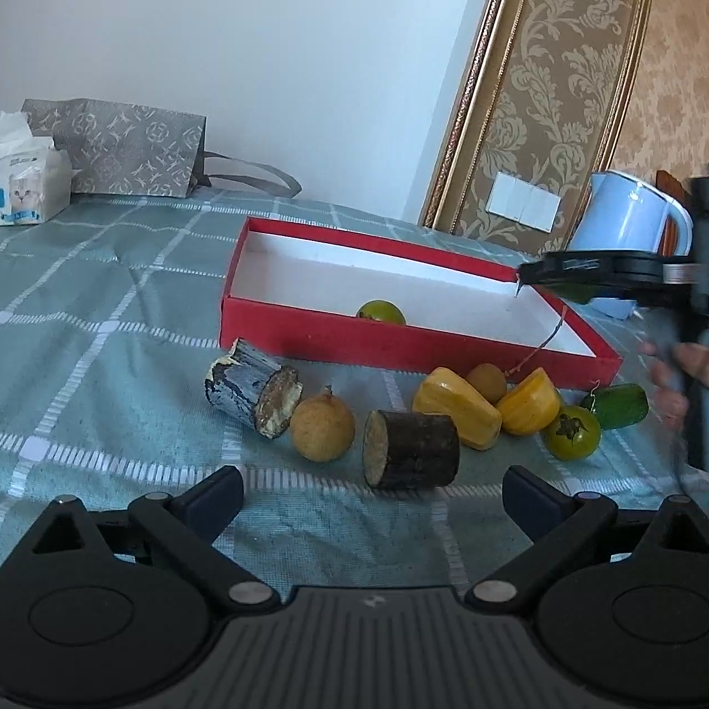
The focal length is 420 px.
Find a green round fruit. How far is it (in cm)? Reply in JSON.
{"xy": [379, 310], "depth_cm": 25.7}
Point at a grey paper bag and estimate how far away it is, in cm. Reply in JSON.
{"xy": [128, 149], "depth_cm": 41.9}
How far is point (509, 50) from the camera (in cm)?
60.5
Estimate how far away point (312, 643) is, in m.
0.049
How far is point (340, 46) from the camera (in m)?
0.631
